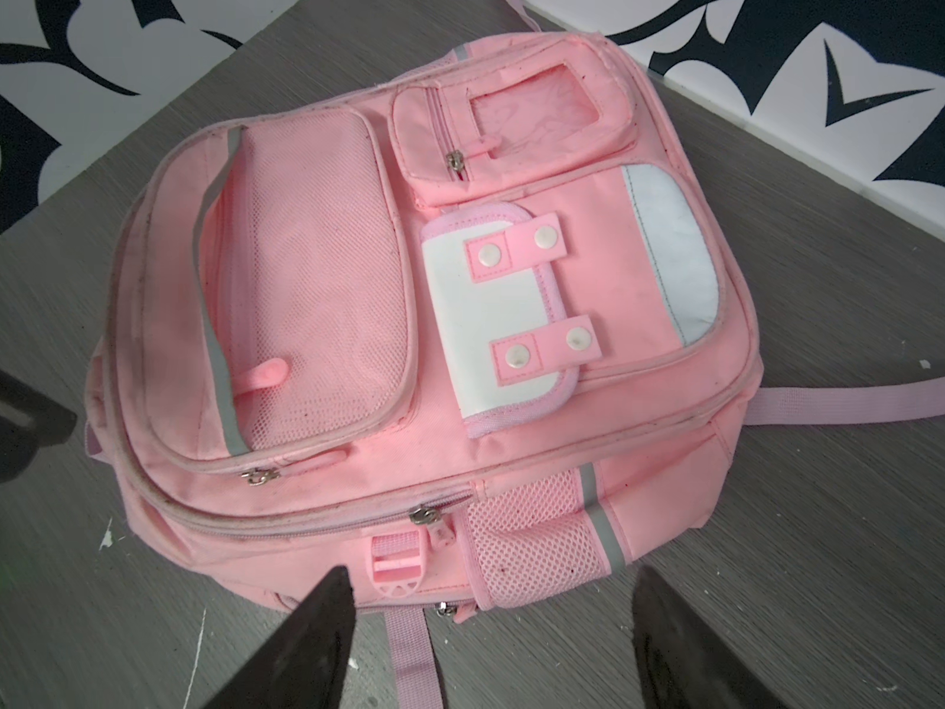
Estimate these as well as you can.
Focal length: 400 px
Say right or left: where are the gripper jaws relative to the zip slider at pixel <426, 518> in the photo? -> right
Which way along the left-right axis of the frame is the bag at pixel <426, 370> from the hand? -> left
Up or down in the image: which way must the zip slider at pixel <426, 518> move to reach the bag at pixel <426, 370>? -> up
